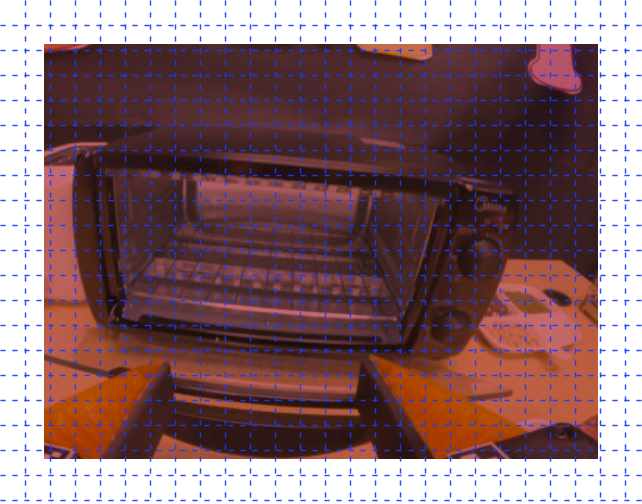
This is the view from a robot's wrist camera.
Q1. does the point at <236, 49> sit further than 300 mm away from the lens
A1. Yes

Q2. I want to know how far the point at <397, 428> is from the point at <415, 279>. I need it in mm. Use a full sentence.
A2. Measured in 3D, the distance from the point at <397, 428> to the point at <415, 279> is 209 mm.

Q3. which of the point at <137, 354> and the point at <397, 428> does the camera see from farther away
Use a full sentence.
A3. Between the point at <397, 428> and the point at <137, 354>, the one that lies farther from the camera is the point at <137, 354>.

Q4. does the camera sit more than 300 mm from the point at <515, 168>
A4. Yes

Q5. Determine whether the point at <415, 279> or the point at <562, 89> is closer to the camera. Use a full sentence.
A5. Between the point at <415, 279> and the point at <562, 89>, the one closer to the camera is the point at <415, 279>.

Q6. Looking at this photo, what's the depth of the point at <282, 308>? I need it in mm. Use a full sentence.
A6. The z-distance from the camera to the point at <282, 308> is 351 mm.

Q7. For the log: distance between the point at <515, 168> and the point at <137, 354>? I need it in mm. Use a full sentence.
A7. The point at <137, 354> lies at a distance from the point at <515, 168> of about 736 mm.

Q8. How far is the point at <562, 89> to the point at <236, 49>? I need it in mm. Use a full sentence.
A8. The straight-line distance between the point at <562, 89> and the point at <236, 49> is 671 mm.

